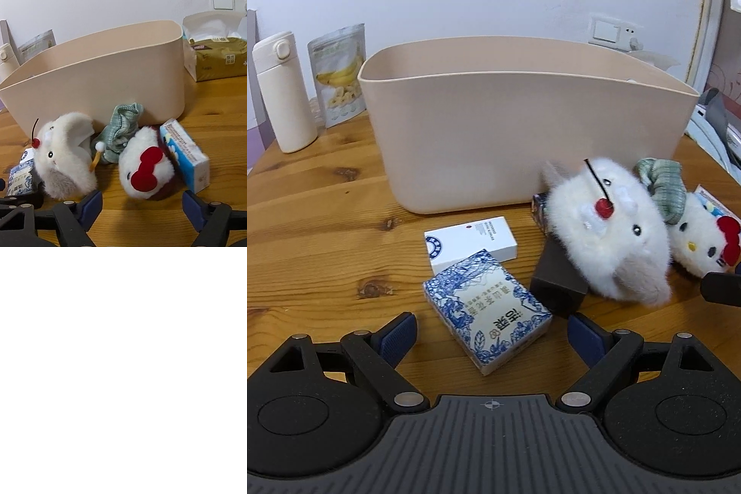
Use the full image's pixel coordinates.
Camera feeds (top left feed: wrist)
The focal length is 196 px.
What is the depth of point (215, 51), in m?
0.304
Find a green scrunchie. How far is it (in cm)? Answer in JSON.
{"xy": [123, 127], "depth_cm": 19.4}
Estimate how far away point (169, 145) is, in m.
0.191
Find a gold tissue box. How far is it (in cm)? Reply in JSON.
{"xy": [222, 56], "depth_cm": 30.8}
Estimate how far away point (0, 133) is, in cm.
37.8
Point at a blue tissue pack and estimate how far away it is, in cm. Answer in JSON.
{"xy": [186, 153], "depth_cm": 16.9}
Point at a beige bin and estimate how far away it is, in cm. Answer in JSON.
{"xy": [104, 75], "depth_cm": 20.4}
